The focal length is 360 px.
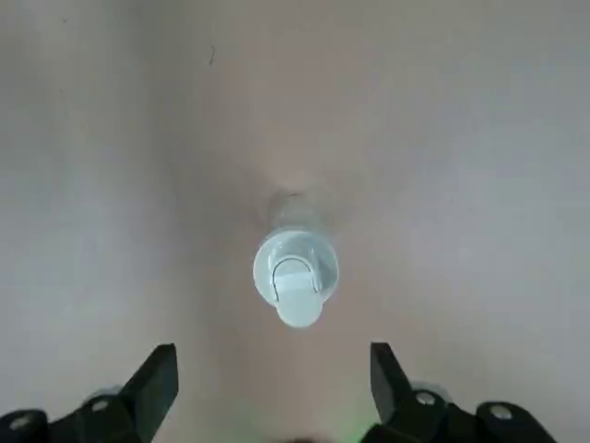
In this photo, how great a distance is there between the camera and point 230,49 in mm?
423

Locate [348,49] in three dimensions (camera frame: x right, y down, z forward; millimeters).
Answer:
(63, -206, 422)

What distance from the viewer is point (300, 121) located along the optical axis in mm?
439

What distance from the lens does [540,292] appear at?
480 mm

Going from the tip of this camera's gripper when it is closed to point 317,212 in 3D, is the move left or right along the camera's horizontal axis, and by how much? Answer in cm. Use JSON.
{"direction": "right", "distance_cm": 3.6}

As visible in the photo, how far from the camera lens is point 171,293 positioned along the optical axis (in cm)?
48.4

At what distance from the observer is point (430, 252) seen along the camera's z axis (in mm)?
470

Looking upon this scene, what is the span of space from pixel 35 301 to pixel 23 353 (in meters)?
0.084

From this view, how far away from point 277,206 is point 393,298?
200 mm

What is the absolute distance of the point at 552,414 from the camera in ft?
1.695

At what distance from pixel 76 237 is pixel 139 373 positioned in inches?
16.74

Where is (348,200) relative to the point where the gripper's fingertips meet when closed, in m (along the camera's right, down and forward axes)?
(0.076, -0.083, 0.302)

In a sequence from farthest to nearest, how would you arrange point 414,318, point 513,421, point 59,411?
1. point 59,411
2. point 414,318
3. point 513,421

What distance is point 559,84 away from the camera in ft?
1.403

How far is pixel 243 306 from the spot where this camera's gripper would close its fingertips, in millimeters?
343

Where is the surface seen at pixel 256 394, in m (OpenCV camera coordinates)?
(-0.057, 0.248, 0.514)

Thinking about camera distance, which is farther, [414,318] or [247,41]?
[414,318]

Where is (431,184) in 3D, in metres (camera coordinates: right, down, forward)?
(0.172, -0.050, 0.453)

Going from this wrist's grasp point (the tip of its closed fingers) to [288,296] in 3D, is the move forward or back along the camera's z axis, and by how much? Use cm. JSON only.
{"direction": "forward", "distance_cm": 6.0}

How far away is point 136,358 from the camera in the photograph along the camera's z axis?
1.654 feet

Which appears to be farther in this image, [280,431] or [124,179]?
[280,431]

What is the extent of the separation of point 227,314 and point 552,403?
1.593 ft

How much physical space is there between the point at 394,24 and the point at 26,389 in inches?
27.58

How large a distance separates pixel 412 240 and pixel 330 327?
162mm

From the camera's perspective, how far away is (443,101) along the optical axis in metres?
0.433

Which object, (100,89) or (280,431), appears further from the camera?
(280,431)

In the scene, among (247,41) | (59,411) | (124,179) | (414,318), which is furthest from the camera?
(59,411)
